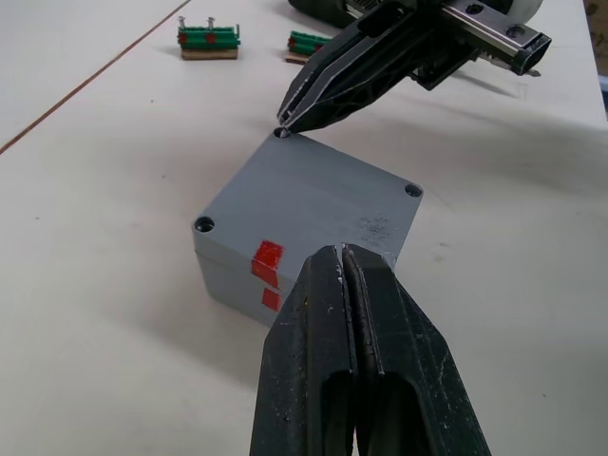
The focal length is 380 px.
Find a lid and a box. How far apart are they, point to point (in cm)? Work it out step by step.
Lid: at (310, 195), depth ~ 15.6 cm
Box: at (233, 275), depth ~ 15.2 cm
Gap across the image ~ 4.6 cm
Depth gap = 15.6 - 15.2 = 0.4 cm
Straight-line distance = sqrt(gap across the image**2 + depth gap**2) = sqrt(4.6**2 + 0.4**2) = 4.6 cm
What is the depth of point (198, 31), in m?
0.280
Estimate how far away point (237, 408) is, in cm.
15.6
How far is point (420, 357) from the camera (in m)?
0.061
